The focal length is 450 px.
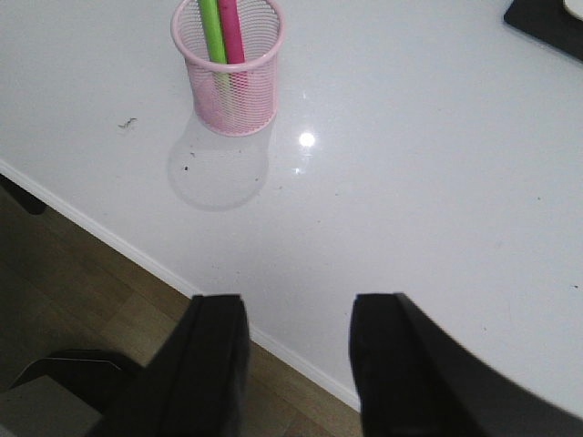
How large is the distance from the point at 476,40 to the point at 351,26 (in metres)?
0.139

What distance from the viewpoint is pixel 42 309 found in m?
1.156

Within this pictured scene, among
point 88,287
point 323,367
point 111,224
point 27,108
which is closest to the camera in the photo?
point 323,367

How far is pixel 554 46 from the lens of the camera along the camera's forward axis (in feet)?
1.626

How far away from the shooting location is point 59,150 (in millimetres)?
415

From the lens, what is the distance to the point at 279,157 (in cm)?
42.4

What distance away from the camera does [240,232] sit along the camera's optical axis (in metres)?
0.392

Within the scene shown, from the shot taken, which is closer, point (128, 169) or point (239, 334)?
point (239, 334)

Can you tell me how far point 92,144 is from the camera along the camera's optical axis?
1.376 ft

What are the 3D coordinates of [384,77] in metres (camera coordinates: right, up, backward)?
(0.100, 0.136, -0.469)

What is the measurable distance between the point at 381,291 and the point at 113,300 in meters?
0.971

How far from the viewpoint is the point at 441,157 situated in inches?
17.08

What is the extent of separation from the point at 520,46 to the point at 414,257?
0.283 metres

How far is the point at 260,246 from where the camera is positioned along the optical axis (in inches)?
15.28

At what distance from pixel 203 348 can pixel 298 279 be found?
291 millimetres

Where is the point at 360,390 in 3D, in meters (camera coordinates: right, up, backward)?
(0.016, -0.041, -0.101)

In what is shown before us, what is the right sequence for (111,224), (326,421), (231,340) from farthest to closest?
(326,421) > (111,224) > (231,340)

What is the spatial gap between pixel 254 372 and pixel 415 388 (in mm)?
1082

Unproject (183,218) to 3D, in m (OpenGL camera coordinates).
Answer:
(-0.093, -0.009, -0.395)

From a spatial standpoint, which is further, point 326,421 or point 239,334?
point 326,421

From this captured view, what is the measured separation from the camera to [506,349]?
1.195ft

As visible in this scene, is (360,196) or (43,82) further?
(43,82)

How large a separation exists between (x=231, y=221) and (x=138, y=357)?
0.871 metres
